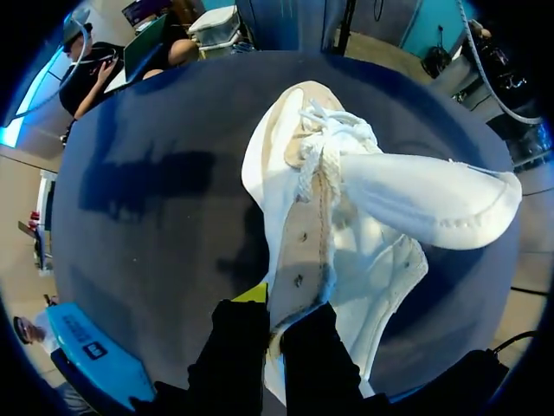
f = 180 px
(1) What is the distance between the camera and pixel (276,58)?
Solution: about 23.9 cm
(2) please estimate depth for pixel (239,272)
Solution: about 20.8 cm
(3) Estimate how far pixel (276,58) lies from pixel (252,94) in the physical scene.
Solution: about 10.2 cm
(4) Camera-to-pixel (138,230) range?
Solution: about 22.9 cm
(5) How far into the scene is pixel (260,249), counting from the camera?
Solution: about 20.8 cm
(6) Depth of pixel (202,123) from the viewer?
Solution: about 23.5 cm
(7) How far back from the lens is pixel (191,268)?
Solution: about 21.5 cm
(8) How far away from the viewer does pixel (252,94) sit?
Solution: about 23.3 cm
